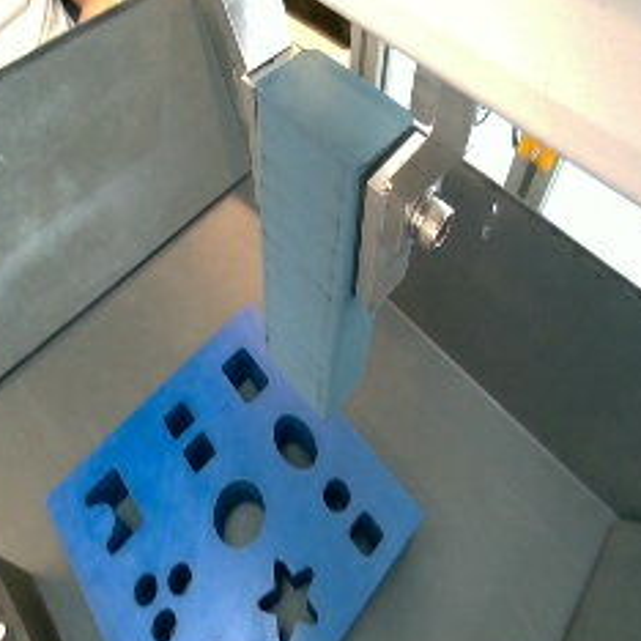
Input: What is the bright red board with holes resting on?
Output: The board is blue; it rests on a grey surface.
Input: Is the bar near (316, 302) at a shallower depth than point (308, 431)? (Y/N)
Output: Y
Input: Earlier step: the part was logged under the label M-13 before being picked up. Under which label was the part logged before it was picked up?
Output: The part was logged under the label M-13.
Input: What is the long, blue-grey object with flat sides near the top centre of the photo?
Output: It is a rectangular block held between metal jaws.
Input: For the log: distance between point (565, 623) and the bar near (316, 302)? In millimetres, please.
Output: 360 mm
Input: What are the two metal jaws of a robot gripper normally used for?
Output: They are used to grasp and hold objects so they can be moved.
